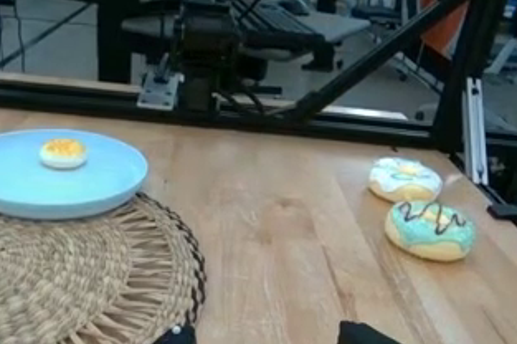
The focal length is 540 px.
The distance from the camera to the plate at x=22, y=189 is 51.2 cm.
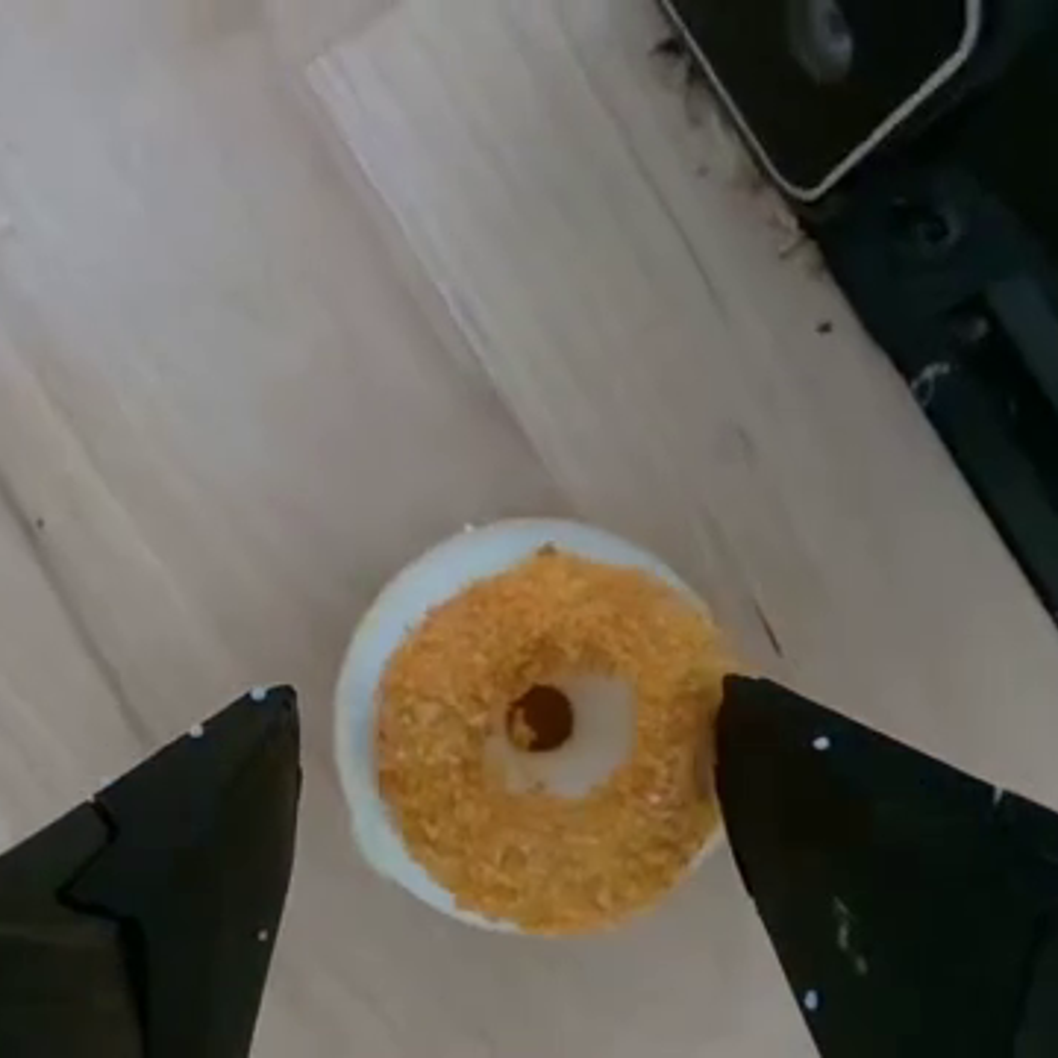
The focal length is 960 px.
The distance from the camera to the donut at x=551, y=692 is 10.3 cm.
